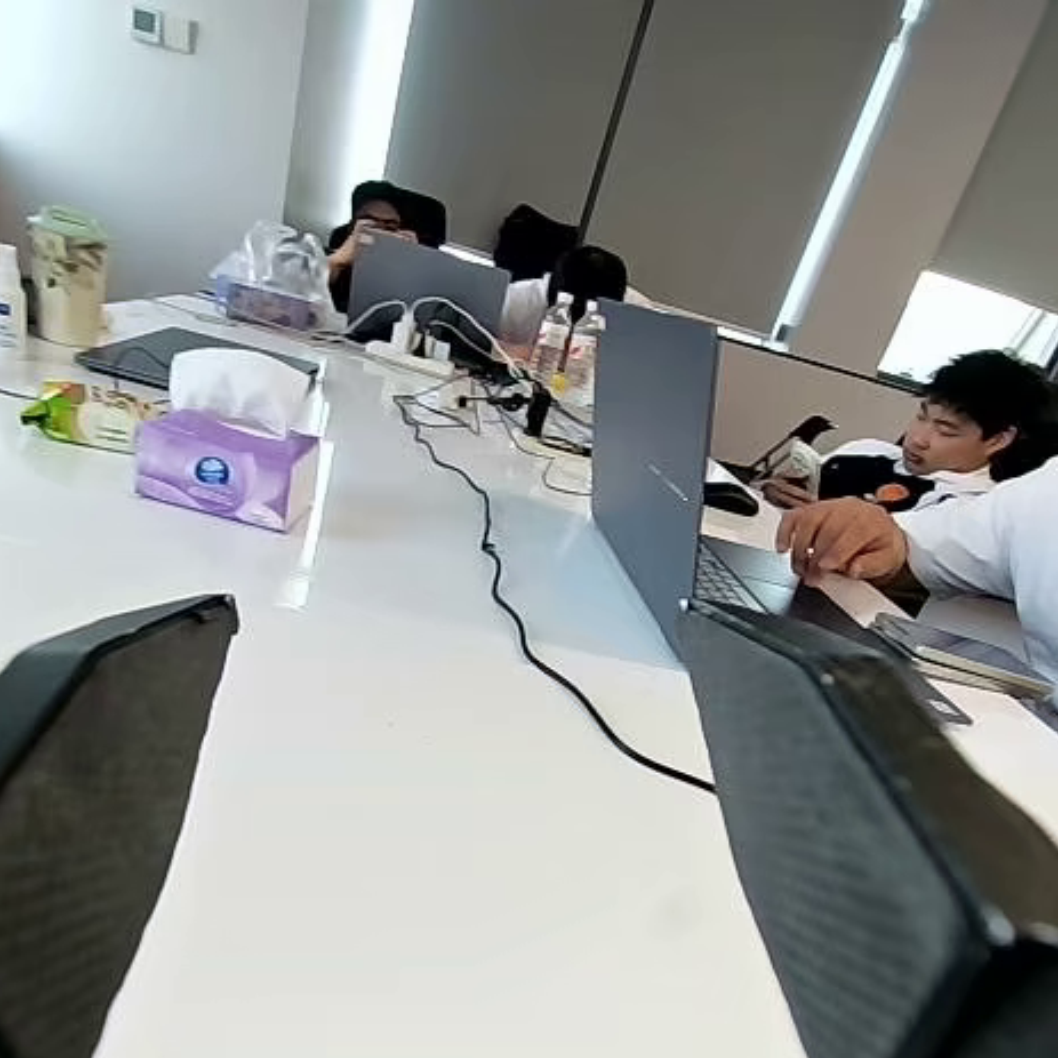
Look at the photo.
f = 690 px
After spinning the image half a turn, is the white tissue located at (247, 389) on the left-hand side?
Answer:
No
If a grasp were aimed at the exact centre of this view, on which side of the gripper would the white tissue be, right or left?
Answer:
Left
